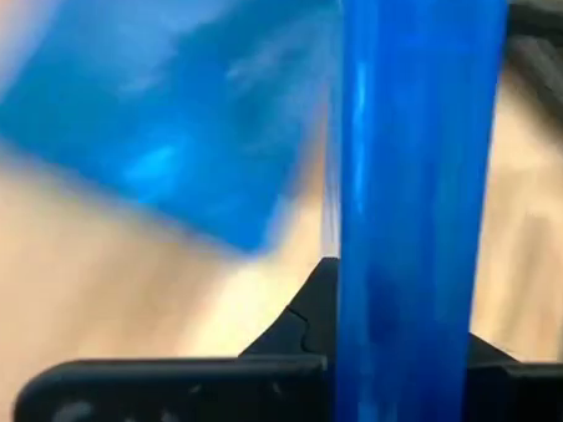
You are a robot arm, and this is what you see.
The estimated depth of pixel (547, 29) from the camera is 266 millimetres.
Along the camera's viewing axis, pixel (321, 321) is 69 millimetres out.
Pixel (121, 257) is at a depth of 183 millimetres.
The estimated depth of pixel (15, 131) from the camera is 165 millimetres.
